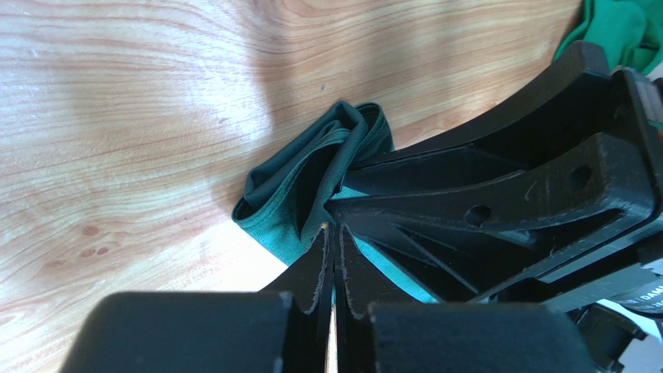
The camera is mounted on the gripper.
[INFO] sideways alignment to the bright green garment seen at (620,26): 24.9 cm to the right
[INFO] TCP advance needed to reach the bright green garment seen at (620,26): 22.0 cm
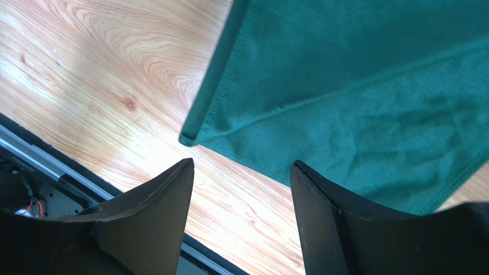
[INFO] sideways alignment to the cloth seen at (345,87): 8.7 cm to the right
[INFO] TCP advance needed to reach the cloth: 8.1 cm
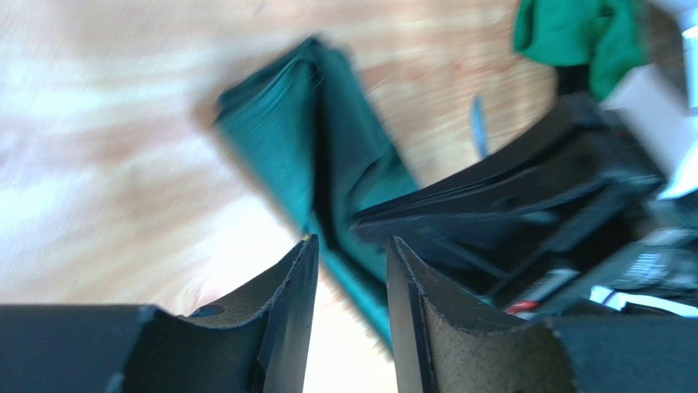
[INFO] sideways alignment to the cloth seen at (299,123): 3.1 cm to the left
[INFO] TCP advance needed to reach the cloth seen at (299,123): 7.7 cm
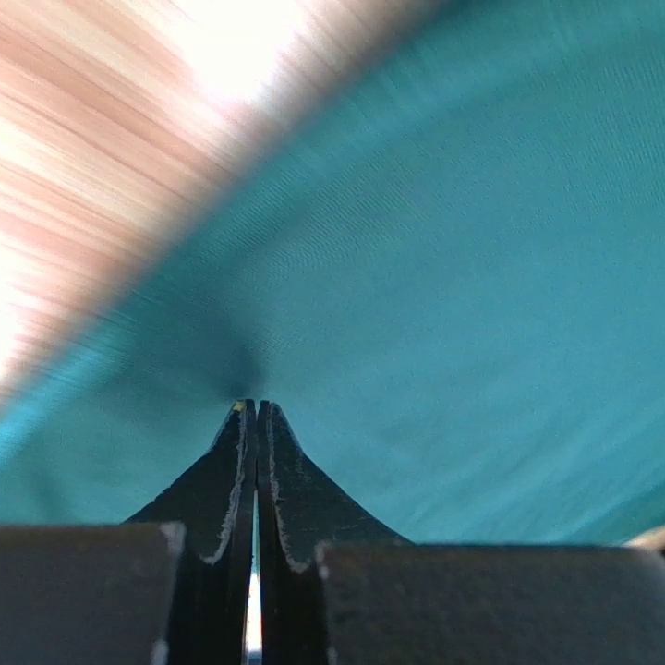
[INFO] sideways alignment to the cloth seen at (513,275): 6.3 cm to the right
[INFO] TCP advance needed to reach the cloth seen at (513,275): 2.5 cm
